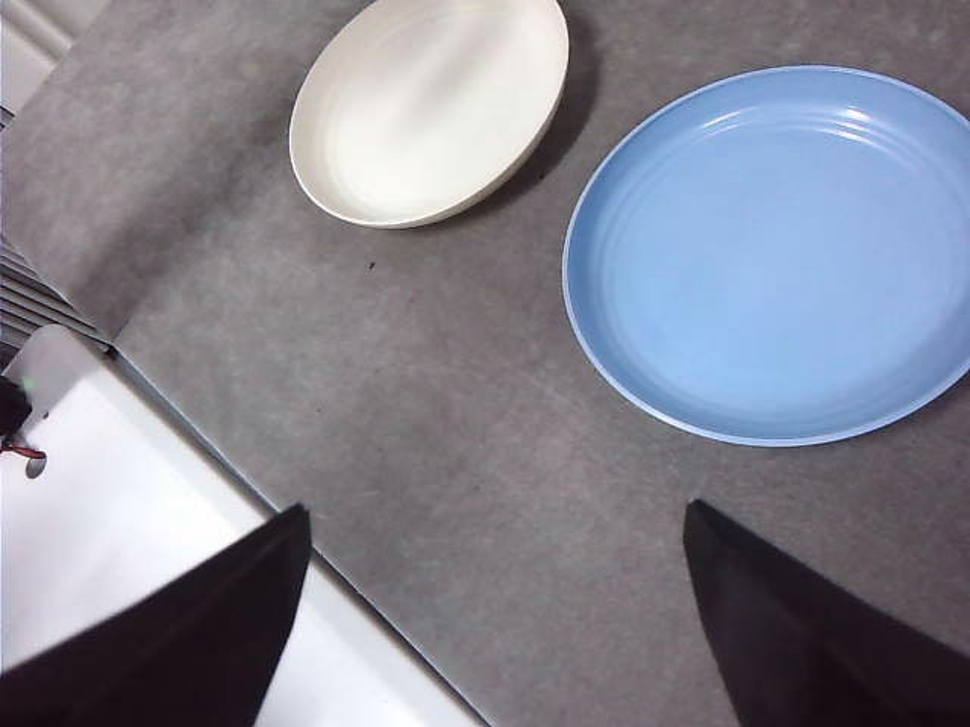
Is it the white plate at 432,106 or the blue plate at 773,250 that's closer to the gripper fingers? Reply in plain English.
the blue plate
